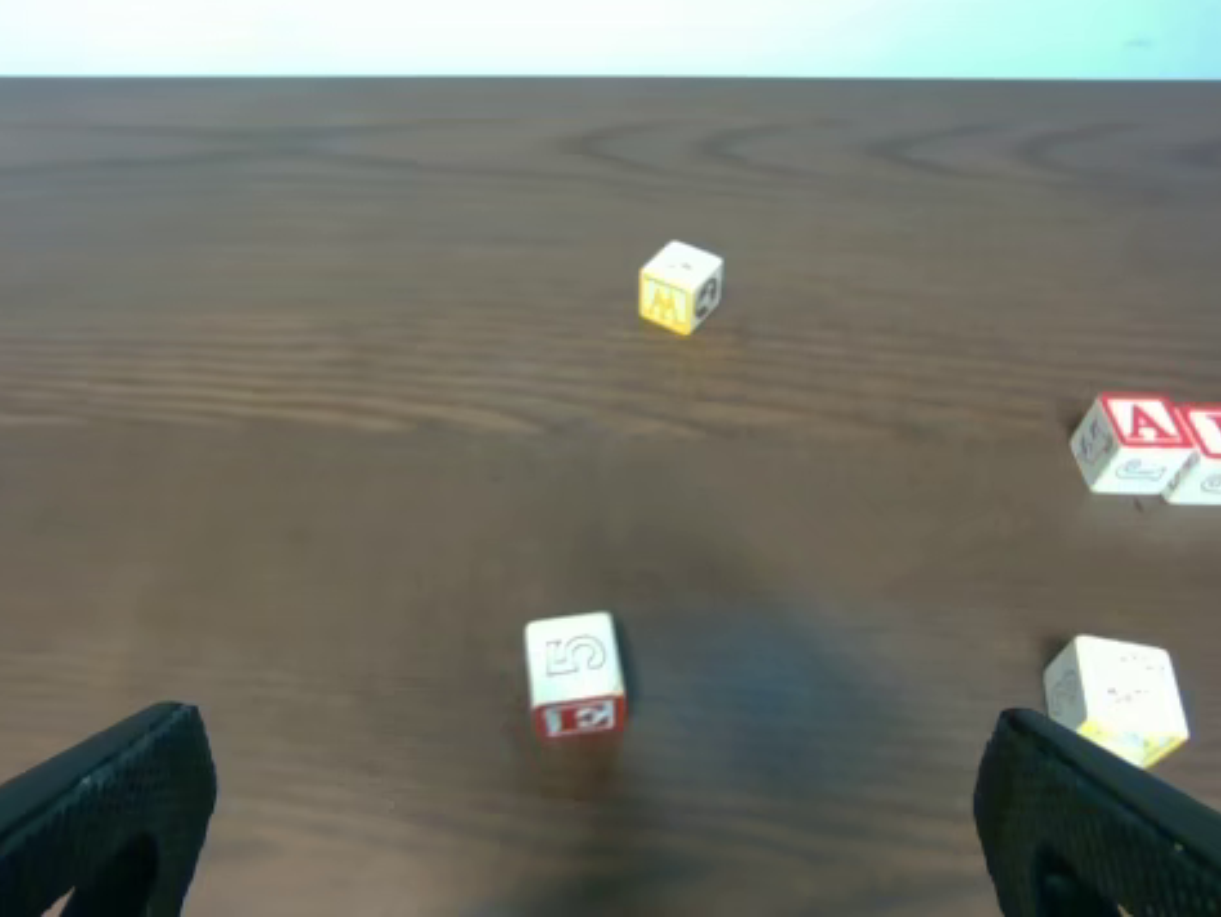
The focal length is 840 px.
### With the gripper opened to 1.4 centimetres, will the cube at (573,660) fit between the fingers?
No.

